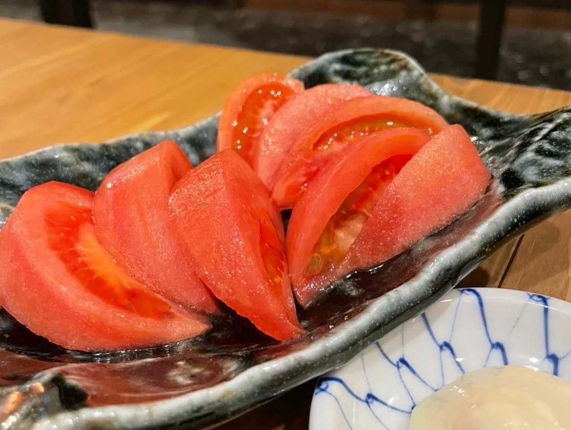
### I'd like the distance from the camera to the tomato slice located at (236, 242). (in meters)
0.267 meters

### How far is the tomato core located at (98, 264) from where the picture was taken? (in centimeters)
28.0 centimeters

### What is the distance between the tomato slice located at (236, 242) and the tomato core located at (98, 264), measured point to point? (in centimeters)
4.8 centimeters

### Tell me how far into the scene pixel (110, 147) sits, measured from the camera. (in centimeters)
35.6 centimeters

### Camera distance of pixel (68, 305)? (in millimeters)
262 millimeters

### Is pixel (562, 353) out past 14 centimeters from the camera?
Yes

